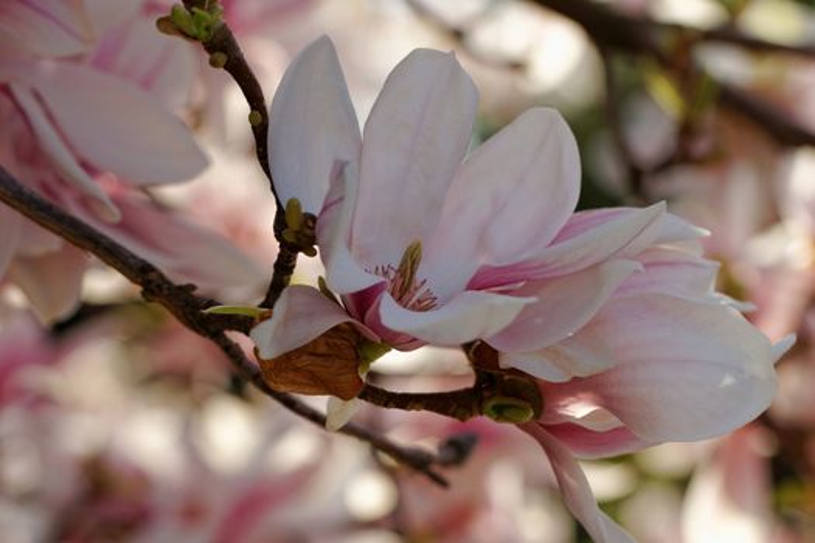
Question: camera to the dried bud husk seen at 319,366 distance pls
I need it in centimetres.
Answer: 70.5 centimetres.

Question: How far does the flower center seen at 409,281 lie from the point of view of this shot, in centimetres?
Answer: It's 71.7 centimetres away.

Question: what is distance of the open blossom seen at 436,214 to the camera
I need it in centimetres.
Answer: About 72.7 centimetres from the camera.

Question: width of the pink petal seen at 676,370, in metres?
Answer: The pink petal seen at 676,370: about 0.044 metres.

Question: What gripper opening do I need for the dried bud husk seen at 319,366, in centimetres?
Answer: 1.7 centimetres, roughly.

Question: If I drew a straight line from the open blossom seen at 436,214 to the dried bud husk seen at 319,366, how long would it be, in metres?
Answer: About 0.065 metres, straight-line.

